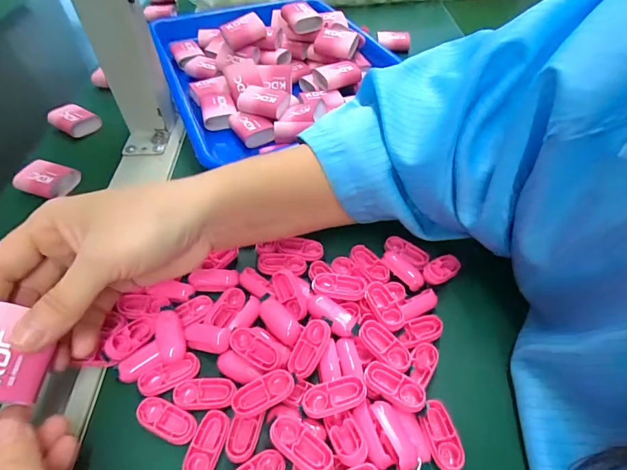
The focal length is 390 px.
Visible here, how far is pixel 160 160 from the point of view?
361 millimetres

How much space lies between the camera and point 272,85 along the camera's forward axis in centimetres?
41.9

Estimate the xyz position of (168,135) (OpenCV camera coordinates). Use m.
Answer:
(-0.143, -0.098, 0.383)

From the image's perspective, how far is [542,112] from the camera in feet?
0.631

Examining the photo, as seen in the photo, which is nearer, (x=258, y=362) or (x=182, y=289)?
(x=258, y=362)

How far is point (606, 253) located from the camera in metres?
0.179

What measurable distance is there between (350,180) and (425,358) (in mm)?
120

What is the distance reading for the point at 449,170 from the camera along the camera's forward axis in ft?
0.777

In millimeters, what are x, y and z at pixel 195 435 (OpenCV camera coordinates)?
(-62, 105, 203)

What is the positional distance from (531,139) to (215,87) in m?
0.322

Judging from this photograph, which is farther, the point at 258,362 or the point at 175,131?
the point at 175,131

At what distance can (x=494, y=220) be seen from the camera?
0.771 feet

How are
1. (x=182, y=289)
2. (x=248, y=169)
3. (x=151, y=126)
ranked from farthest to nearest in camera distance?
(x=151, y=126), (x=182, y=289), (x=248, y=169)

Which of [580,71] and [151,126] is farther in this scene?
[151,126]

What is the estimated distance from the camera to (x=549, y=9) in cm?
20.2

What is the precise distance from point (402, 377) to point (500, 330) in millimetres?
85

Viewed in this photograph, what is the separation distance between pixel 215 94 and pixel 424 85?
0.234 m

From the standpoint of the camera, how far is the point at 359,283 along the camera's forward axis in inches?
9.91

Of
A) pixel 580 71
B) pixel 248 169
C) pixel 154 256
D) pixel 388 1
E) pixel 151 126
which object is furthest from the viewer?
pixel 388 1

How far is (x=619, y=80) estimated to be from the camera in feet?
0.527

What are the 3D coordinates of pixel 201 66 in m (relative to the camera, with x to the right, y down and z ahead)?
(-0.129, -0.195, 0.446)

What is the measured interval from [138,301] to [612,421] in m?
0.272

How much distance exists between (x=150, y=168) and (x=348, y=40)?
0.817 feet
